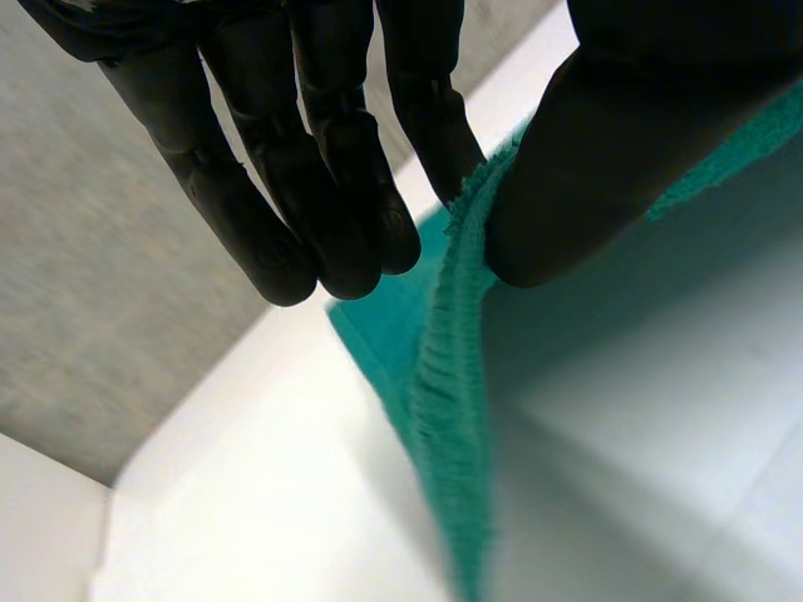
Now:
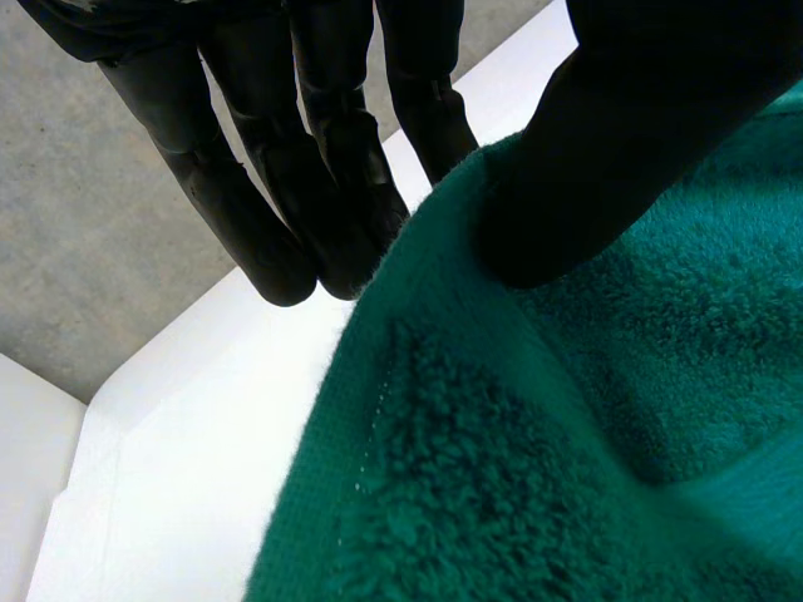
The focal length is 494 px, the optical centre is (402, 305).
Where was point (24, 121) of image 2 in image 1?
[44, 232]
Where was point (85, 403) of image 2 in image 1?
[109, 486]
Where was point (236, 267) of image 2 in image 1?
[242, 339]
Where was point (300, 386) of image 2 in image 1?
[316, 434]
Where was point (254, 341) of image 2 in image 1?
[268, 402]
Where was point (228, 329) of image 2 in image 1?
[242, 395]
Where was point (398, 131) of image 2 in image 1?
hidden
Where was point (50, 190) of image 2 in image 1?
[69, 290]
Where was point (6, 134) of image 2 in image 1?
[30, 246]
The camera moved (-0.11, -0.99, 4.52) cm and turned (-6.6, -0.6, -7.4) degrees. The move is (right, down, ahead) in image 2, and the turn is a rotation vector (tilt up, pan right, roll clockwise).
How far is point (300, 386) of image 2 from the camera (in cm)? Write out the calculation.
Match in image 1: (316, 434)
Lens distortion: small
Corrected for the turn = (316, 434) rotated by (6.6, 0.6, 7.4) degrees = (311, 363)
Disparity in y = 363 − 386 = -23 px
Pixels from centre = 363 − 305 = 58 px
Depth = (focal length × move down − pixels from centre × move ahead) / disparity = (494 × (-0.99) − 58 × 4.52) / (-23) = (-489.06 − 262.16) / (-23) = -751.22 / (-23) = 32.7 cm
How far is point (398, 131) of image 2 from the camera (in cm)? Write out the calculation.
Match in image 1: hidden, so can't triangulate
Depth by eye ≈ 59.6 cm
